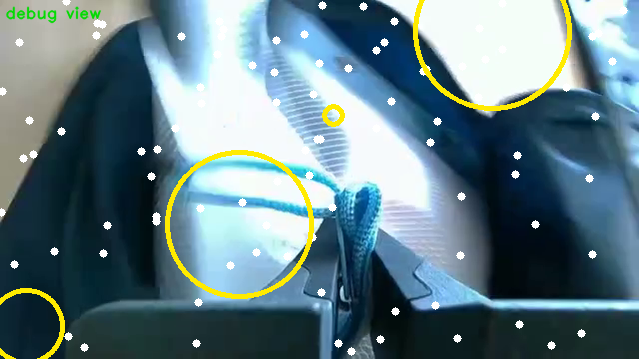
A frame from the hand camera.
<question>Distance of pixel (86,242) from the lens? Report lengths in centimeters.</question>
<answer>about 14.3cm</answer>
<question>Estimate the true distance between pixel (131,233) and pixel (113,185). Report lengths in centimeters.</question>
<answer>about 2.4cm</answer>
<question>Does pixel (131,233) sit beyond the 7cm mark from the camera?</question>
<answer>yes</answer>
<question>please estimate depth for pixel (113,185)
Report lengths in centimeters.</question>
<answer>about 15.2cm</answer>
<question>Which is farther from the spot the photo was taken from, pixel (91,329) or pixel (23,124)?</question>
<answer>pixel (23,124)</answer>
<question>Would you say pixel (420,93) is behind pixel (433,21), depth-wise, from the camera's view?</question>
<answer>no</answer>
